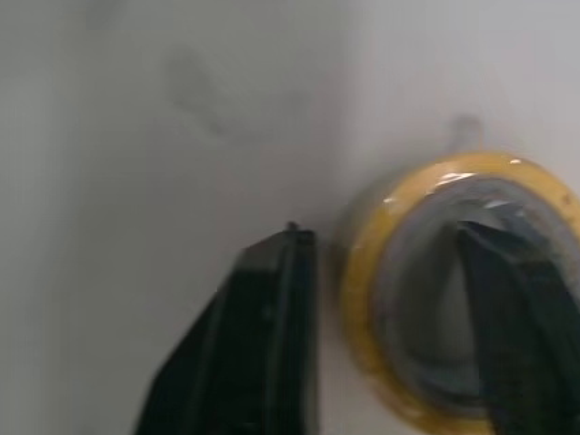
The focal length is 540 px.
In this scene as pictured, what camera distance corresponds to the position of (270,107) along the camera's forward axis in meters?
0.095

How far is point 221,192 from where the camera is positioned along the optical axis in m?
0.096

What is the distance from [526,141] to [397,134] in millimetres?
25

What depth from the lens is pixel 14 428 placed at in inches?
3.74

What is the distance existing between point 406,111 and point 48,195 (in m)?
0.064

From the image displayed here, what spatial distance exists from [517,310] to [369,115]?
0.142 feet

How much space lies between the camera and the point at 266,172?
96 millimetres

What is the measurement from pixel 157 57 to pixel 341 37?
3.2cm

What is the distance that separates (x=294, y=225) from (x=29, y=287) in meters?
0.045

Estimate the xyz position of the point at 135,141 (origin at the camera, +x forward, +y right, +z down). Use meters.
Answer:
(0.095, -0.026, -0.013)

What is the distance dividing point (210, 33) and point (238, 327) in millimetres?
53

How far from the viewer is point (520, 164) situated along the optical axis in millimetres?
89

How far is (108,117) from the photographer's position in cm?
9.5

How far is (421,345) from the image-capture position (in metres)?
0.094

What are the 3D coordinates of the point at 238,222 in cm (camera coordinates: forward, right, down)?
(9.6, -0.9, 0.1)

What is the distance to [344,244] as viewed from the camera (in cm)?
9.8

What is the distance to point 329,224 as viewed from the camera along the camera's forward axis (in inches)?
3.83

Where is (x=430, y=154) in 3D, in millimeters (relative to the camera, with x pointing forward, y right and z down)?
(96, 26, -11)
